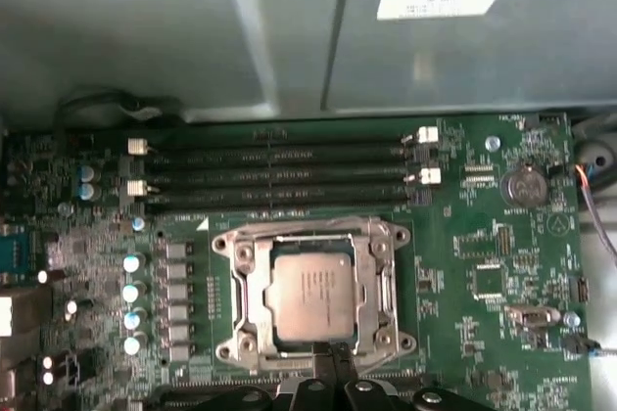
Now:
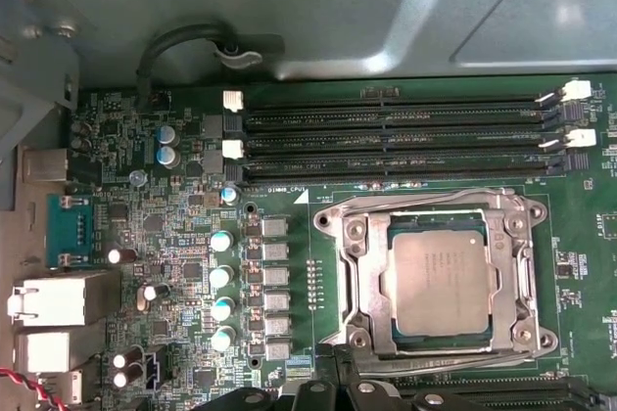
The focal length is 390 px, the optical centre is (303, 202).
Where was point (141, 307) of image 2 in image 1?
[68, 318]
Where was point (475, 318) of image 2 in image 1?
[343, 326]
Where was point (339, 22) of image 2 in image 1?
[213, 87]
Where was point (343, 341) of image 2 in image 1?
[235, 345]
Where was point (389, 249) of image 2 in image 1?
[272, 268]
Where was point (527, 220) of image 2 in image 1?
[390, 244]
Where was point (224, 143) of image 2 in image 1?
[129, 183]
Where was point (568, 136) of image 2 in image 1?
[419, 174]
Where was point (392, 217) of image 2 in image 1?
[274, 242]
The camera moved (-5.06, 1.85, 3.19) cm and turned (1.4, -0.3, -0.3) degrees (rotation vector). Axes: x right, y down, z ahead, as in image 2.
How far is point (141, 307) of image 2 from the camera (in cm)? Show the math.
Same point in image 1: (68, 318)
Lens distortion: small
With the camera's turn undone = (68, 318) rotated by (-1.4, 0.3, 0.3) degrees = (68, 327)
Shift in x = 68 - 141 = -73 px
Pixels from centre = 68 - 303 = -235 px
Depth = (focal length × move right - pixels from centre × move ahead) / shift = (390 × (-5.06) - (-235) × 3.19) / (-73) = (-1973.4 - (-749.65)) / (-73) = -1223.75 / (-73) = 16.8 cm
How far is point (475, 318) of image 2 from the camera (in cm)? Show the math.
Same point in image 1: (343, 326)
Lens distortion: small
With the camera's turn undone = (343, 326) rotated by (-1.4, 0.3, 0.3) degrees = (345, 337)
Shift in x = 345 - 475 = -130 px
Pixels from centre = 345 - 303 = 42 px
Depth = (focal length × move right - pixels from centre × move ahead) / shift = (390 × (-5.06) - 42 × 3.19) / (-130) = (-1973.4 - 133.98) / (-130) = -2107.38 / (-130) = 16.2 cm
